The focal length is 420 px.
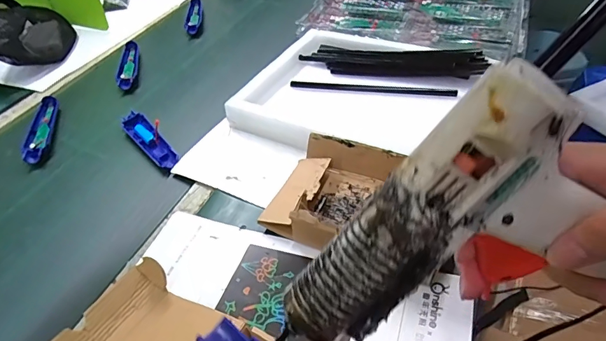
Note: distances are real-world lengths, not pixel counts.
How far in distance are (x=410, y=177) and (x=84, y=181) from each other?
1.812ft

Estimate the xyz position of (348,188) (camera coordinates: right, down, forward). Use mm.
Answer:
(60, 24, 559)

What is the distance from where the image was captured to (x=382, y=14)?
2.831 feet

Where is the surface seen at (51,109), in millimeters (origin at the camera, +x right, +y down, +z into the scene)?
(-432, -104, 728)

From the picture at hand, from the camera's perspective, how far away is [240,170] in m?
0.597

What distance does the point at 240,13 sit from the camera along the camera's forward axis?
1001 mm

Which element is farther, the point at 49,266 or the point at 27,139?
the point at 27,139

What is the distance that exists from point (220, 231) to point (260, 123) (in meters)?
0.180

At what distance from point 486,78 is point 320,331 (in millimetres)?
147

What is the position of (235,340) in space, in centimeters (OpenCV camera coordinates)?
(-3.9, 9.9, 24.6)

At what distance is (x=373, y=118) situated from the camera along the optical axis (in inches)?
27.97

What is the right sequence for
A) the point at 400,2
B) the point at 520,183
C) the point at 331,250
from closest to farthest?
1. the point at 520,183
2. the point at 331,250
3. the point at 400,2

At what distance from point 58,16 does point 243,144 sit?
2.044 feet

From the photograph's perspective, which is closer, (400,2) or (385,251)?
(385,251)

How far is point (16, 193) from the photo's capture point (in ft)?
2.014

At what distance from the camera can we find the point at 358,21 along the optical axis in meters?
0.832

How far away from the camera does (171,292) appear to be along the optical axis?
1.493ft

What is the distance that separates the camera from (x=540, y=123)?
17.6cm

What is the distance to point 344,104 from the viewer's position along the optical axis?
0.706 m

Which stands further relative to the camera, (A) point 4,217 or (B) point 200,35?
(B) point 200,35

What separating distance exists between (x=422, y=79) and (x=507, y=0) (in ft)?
1.140

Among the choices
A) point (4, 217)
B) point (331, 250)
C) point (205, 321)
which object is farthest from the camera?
point (4, 217)

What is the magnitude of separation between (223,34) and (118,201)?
0.493 metres
